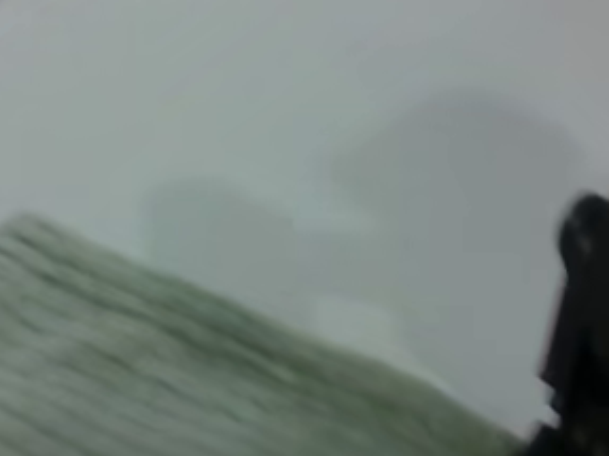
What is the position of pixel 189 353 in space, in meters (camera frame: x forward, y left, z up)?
(0.371, 0.033, -0.036)

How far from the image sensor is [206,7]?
0.54 meters

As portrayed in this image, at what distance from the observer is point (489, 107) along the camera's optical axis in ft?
1.64

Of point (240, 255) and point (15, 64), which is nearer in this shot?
point (240, 255)

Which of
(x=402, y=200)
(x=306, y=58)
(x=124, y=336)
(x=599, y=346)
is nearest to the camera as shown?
(x=599, y=346)

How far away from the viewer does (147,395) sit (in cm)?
35.7

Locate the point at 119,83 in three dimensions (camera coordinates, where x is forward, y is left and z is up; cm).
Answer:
(48.2, 6.9, 5.5)

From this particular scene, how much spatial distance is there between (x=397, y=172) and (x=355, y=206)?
0.03 m

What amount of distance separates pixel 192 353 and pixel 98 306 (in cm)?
3.2

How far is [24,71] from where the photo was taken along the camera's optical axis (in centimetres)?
48.0

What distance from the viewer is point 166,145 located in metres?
0.46

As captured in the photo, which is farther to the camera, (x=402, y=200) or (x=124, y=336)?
(x=402, y=200)

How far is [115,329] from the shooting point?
0.37 metres

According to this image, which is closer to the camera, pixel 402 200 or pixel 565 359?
pixel 565 359

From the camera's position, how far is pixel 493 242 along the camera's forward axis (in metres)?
0.44

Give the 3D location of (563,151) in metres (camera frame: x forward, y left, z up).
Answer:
(0.484, -0.092, 0.027)

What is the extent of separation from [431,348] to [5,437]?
13.0 centimetres

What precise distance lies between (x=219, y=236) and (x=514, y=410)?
0.11 metres

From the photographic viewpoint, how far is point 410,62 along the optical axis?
520mm

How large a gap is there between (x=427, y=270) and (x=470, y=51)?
0.14 metres

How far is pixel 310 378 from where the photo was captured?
36.8 cm

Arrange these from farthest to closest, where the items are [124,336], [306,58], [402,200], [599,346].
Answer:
[306,58] → [402,200] → [124,336] → [599,346]
